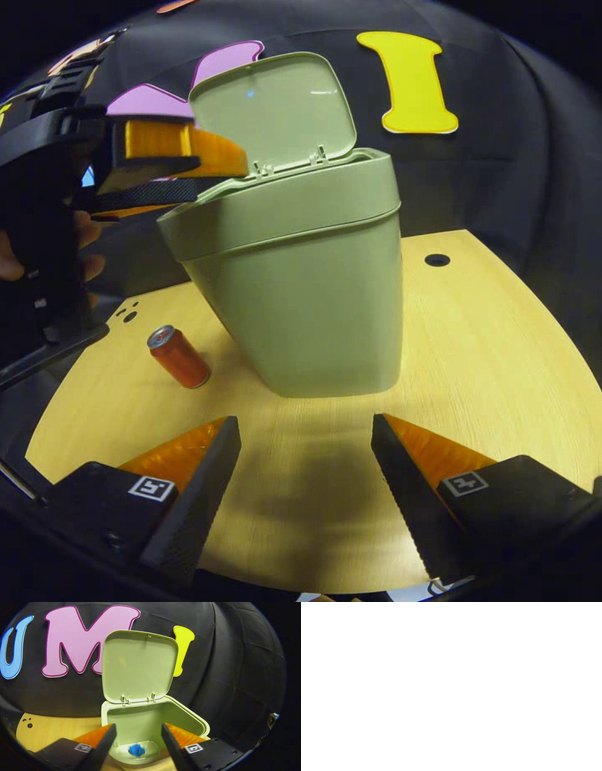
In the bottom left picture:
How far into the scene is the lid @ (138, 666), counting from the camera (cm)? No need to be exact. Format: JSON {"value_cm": 21}
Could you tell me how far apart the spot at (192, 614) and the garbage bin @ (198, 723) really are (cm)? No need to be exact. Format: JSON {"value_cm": 56}
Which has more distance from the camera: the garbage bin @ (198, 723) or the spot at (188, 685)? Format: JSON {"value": "spot at (188, 685)"}
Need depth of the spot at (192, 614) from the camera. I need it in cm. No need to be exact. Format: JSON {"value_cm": 36}
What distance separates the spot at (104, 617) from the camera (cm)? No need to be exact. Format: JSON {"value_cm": 22}
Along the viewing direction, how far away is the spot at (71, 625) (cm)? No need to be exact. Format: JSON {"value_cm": 18}
